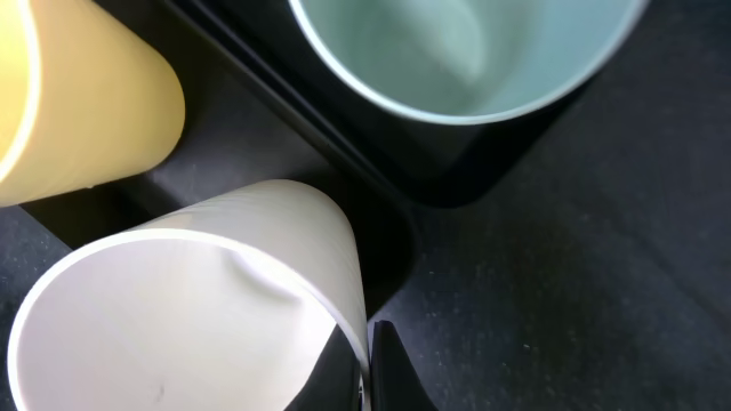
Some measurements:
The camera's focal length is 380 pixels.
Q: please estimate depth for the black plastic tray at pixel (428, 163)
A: 6.3 inches
